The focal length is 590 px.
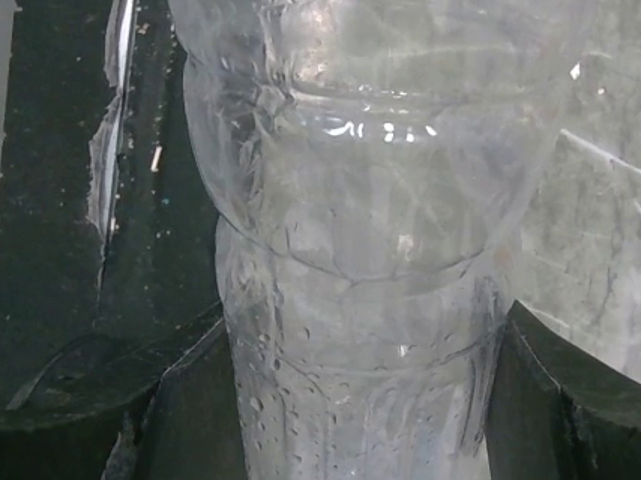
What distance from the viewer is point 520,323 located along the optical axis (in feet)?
0.363

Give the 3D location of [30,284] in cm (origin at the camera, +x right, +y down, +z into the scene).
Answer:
(-13.2, 2.0, 28.9)

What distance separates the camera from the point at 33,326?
290 millimetres

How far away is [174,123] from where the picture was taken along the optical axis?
0.274 meters

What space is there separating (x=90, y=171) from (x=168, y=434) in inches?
8.53

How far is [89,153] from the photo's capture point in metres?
0.279

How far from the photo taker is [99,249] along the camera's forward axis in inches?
11.09

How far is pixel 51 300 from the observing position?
28.8 centimetres

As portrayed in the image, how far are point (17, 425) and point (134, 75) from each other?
0.233 meters

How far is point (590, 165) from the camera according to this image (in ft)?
0.810

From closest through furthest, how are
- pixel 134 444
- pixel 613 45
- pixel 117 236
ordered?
1. pixel 134 444
2. pixel 613 45
3. pixel 117 236

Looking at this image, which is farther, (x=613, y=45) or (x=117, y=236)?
(x=117, y=236)

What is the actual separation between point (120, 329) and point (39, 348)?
40mm

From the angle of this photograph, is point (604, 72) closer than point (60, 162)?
Yes

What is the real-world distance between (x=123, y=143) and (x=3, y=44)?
7.1cm

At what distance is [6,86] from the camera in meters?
0.283

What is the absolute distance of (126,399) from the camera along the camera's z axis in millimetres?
80

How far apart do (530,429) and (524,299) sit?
17.7cm

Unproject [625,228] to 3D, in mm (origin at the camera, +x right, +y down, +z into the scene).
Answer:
(135, -5, 246)

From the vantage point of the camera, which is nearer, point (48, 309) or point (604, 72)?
point (604, 72)

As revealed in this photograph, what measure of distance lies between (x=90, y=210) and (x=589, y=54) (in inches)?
9.15

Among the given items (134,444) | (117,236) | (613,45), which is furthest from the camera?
(117,236)

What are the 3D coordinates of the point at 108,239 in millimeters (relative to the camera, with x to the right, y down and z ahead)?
(-96, -1, 282)
